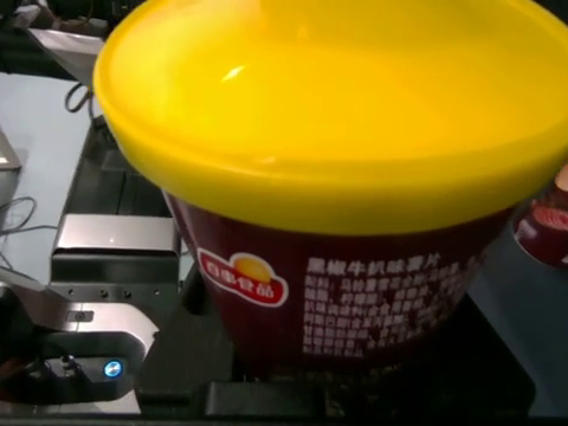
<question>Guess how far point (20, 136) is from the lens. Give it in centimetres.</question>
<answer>155.9 centimetres</answer>
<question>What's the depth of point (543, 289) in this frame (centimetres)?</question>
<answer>32.7 centimetres</answer>
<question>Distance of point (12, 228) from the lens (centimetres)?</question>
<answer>129.6 centimetres</answer>
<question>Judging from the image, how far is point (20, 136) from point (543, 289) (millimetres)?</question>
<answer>1825 millimetres</answer>
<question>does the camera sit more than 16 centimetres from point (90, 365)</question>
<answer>yes</answer>
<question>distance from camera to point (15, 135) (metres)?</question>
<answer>1.562 metres</answer>
